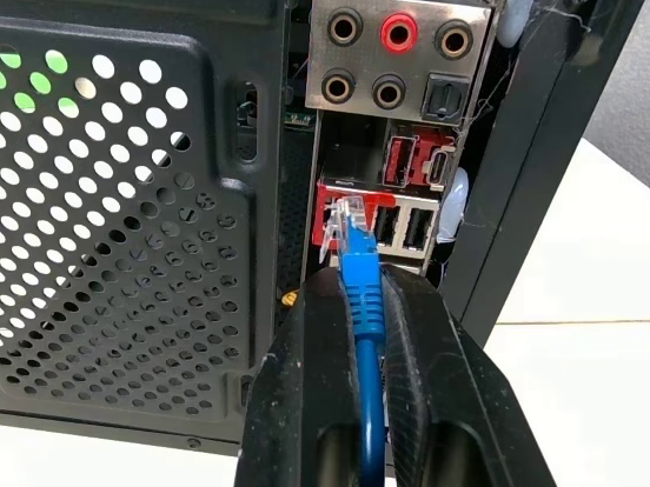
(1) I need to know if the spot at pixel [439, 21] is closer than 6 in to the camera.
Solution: yes
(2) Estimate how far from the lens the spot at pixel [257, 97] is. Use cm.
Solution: Close to 10.3 cm.
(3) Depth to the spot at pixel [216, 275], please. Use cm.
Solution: Around 13.2 cm.
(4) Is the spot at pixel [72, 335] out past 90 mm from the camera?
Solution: yes
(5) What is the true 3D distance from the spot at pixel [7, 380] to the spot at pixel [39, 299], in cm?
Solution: That's roughly 5.0 cm.
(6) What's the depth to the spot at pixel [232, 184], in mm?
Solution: About 115 mm from the camera.
